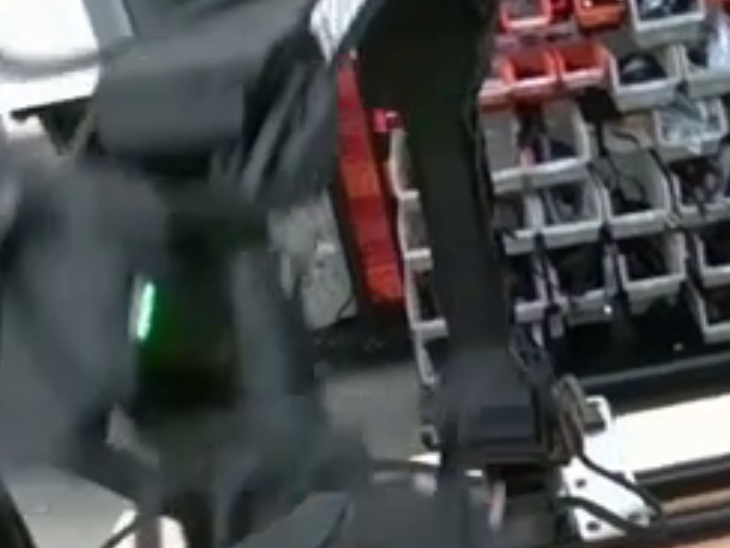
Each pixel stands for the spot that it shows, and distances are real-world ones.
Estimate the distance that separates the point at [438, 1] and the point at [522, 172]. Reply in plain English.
Around 1.717 m.
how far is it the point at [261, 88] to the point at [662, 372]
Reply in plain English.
Roughly 2.083 m.
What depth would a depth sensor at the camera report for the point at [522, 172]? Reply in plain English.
Somewhere near 2.215 m.
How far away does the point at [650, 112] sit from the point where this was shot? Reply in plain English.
2.145 m from the camera.
